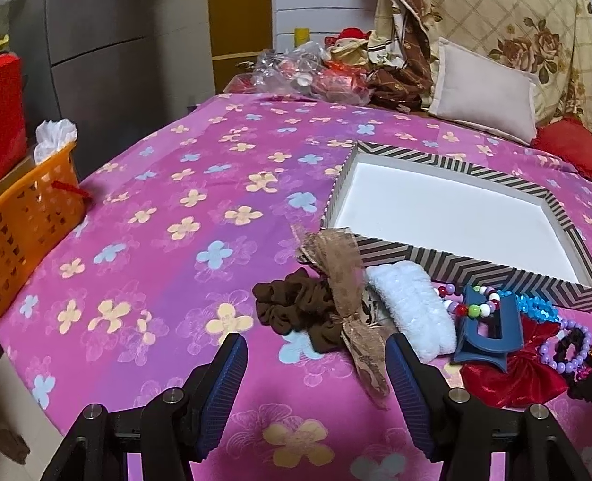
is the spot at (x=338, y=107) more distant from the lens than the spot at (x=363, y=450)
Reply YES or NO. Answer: YES
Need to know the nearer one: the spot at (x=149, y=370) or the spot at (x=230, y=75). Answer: spot at (x=149, y=370)
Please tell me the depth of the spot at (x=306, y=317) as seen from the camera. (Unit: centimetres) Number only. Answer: 19.9
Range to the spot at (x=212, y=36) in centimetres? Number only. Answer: 114.0
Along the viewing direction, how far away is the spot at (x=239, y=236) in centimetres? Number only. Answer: 31.2
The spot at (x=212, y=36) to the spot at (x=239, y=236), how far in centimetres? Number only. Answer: 136.0
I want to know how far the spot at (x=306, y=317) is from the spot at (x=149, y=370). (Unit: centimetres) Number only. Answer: 13.4
